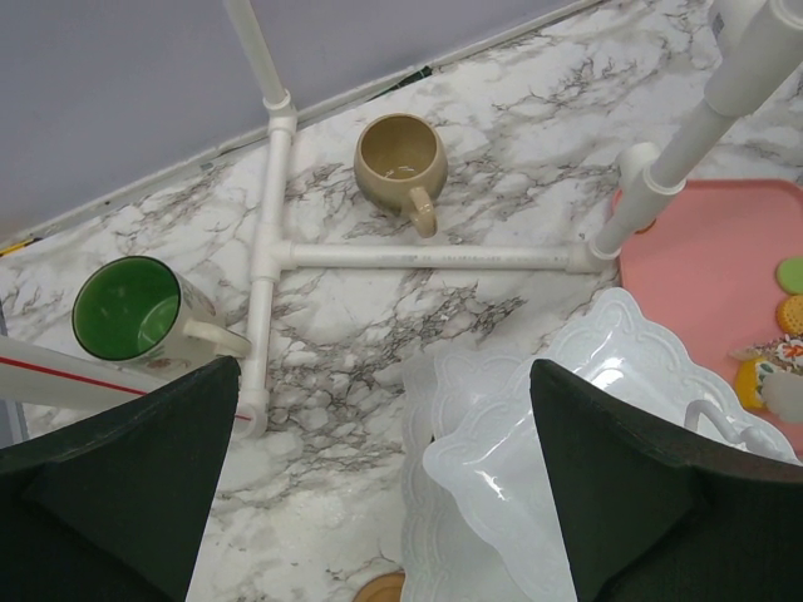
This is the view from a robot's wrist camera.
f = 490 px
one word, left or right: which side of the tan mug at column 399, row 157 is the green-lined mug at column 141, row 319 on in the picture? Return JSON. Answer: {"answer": "left"}
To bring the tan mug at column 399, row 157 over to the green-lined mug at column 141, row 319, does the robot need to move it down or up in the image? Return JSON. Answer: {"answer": "down"}
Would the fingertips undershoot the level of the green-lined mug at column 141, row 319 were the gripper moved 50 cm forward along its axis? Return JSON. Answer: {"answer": false}
